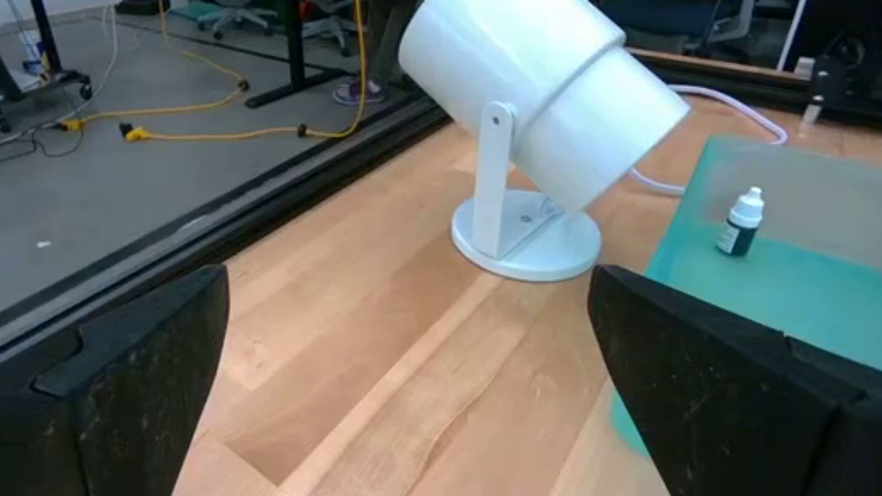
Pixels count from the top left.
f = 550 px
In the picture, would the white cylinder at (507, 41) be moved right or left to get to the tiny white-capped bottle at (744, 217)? Right
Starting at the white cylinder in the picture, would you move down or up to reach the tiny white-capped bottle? Down
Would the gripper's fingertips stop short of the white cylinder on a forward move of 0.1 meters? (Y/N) Y
